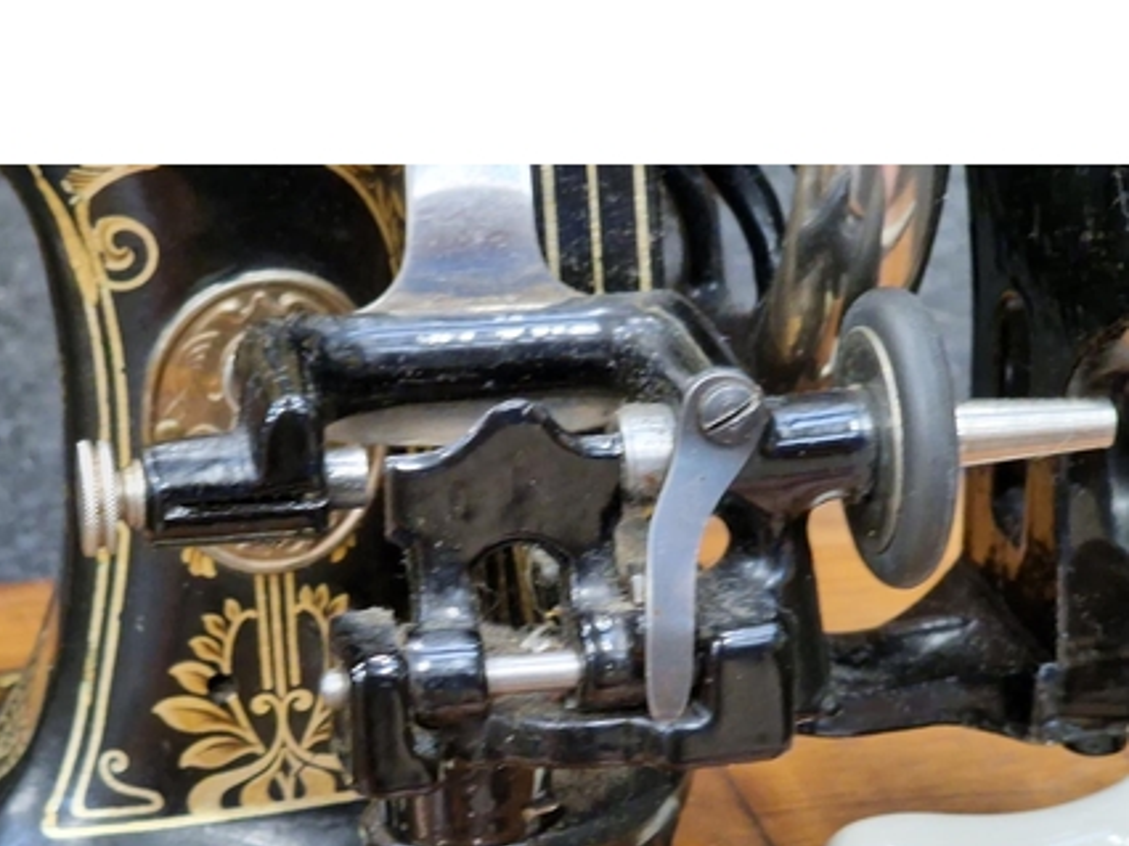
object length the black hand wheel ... 3 centimetres
